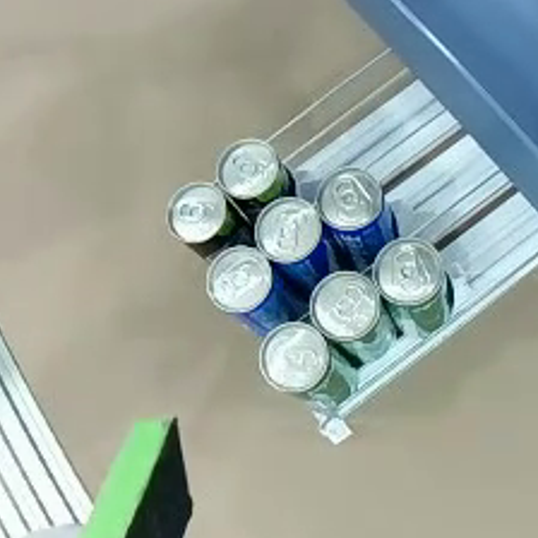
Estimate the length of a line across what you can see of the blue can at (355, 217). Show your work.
True size: about 5.1 cm
Endpoints: (330, 234), (386, 197)
Size in pixels = sqrt((386 - 330)^2 + (234 - 197)^2) = 67 px
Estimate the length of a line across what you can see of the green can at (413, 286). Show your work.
True size: about 4.9 cm
Endpoints: (384, 300), (446, 272)
Size in pixels = sqrt((446 - 384)^2 + (300 - 272)^2) = 68 px
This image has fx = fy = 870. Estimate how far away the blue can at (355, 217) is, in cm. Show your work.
Depth = focal length * true size / size in pixels = 870 * 5.1 / 67 = 66.2 cm
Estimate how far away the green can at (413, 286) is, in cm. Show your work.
Depth = focal length * true size / size in pixels = 870 * 4.9 / 68 = 62.7 cm
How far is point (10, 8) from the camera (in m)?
0.935
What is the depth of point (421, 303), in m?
0.627
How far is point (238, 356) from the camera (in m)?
0.769
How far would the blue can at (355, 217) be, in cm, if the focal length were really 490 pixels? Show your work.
Depth = focal length * true size / size in pixels = 490 * 5.1 / 67 = 37.3 cm
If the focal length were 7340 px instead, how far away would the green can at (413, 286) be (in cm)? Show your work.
Depth = focal length * true size / size in pixels = 7340 * 4.9 / 68 = 528.9 cm
